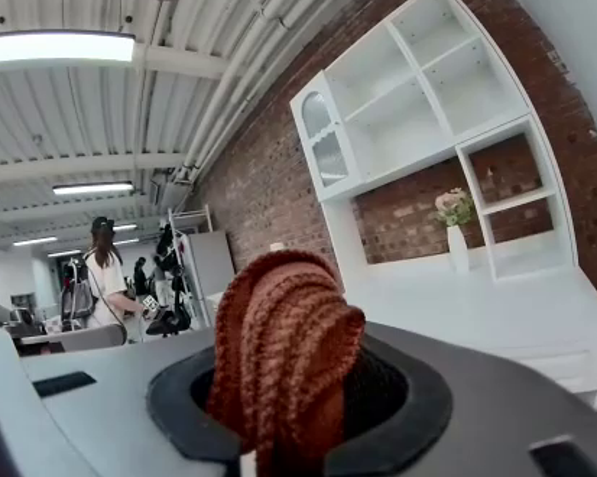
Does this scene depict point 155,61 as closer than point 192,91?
Yes

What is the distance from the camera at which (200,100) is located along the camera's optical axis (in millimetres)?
2116

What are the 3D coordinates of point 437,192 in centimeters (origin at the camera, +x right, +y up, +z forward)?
(70.6, 21.6, 97.9)

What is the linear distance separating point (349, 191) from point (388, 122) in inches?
17.23

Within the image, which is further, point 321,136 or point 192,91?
point 192,91

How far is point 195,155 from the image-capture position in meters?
2.699

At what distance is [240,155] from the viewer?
2.420 m

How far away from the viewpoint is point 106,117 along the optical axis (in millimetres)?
1847

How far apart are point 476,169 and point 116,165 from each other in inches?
160.48

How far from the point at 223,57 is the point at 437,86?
192.2cm

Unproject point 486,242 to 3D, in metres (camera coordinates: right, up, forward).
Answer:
(0.658, -0.032, 0.630)

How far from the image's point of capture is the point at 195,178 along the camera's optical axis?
3402 millimetres

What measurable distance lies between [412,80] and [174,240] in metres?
3.387

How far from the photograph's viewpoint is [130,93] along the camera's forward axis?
1.668 metres

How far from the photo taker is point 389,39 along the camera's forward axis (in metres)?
0.741

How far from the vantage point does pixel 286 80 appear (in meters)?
1.603

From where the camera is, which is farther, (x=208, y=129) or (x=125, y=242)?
(x=125, y=242)
